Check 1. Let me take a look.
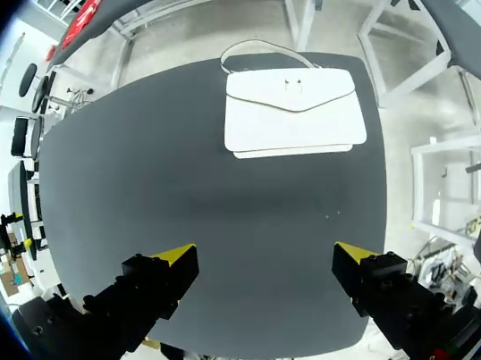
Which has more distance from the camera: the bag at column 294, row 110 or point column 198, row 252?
point column 198, row 252
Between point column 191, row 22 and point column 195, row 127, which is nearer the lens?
point column 195, row 127
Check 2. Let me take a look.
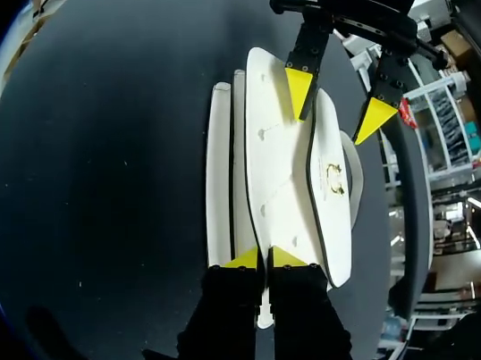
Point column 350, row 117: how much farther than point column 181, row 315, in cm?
19.3 cm
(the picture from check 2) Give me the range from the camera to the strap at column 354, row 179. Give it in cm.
26.2 cm
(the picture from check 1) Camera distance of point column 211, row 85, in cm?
32.0 cm
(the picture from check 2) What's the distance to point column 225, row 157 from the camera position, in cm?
15.8 cm
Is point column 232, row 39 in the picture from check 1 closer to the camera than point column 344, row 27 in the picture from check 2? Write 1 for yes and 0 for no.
0
